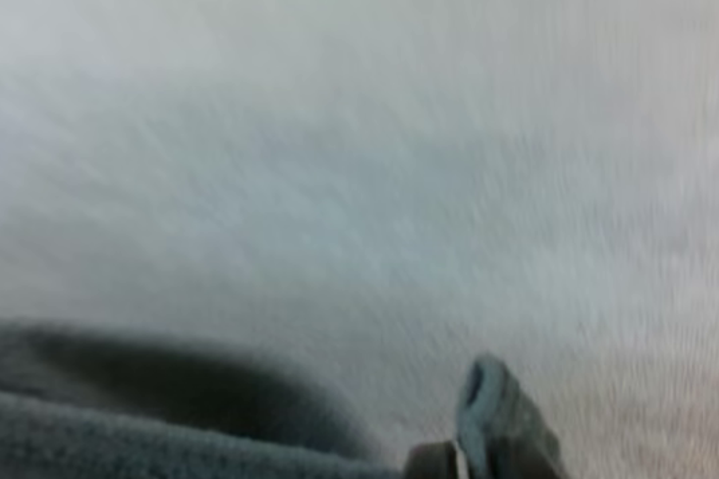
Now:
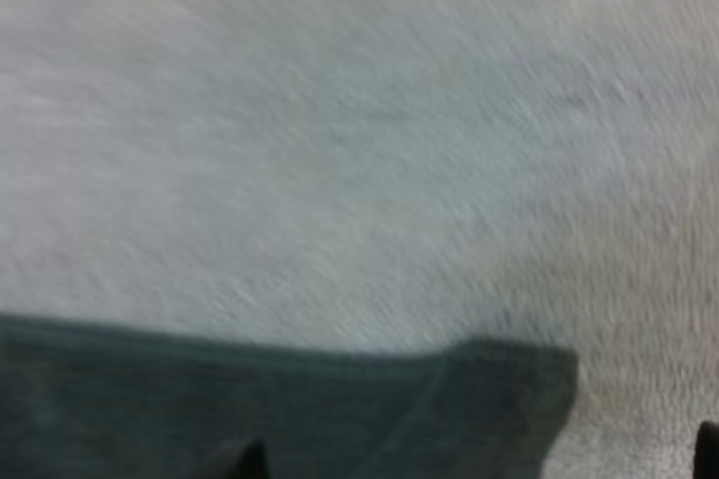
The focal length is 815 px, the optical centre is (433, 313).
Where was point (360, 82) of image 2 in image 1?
[522, 214]
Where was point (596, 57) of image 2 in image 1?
[684, 221]
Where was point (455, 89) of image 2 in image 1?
[587, 227]
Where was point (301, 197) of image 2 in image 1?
[471, 281]
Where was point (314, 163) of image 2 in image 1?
[484, 260]
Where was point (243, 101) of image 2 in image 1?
[441, 215]
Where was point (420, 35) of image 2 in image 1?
[567, 191]
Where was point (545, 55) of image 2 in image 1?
[650, 215]
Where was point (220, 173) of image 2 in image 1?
[418, 258]
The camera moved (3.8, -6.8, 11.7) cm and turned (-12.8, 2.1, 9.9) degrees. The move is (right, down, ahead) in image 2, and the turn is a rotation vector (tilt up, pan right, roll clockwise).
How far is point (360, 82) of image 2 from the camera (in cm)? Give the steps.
In image 1: (522, 214)
Lens distortion: small
With the camera's turn undone = (522, 214) rotated by (12.8, -2.1, -9.9) degrees = (460, 10)
Disparity in x = 460 − 360 = 100 px
Pixels from centre = 460 − 433 = 27 px
Depth = (focal length × move right − pixels from centre × move ahead) / disparity = (815 × 3.8 − 27 × 11.7) / 100 = (3097 − 315.9) / 100 = 2781.1 / 100 = 27.8 cm
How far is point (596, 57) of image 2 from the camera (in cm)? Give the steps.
In image 1: (684, 221)
Lens distortion: small
With the camera's turn undone = (684, 221) rotated by (12.8, -2.1, -9.9) degrees = (629, -11)
Disparity in y = -11 − 57 = -68 px
Pixels from centre = -11 − 313 = -324 px
Depth = (focal length × move down − pixels from centre × move ahead) / disparity = (815 × (-6.8) − (-324) × 11.7) / (-68) = (-5542 − (-3790.8)) / (-68) = -1751.2 / (-68) = 25.8 cm
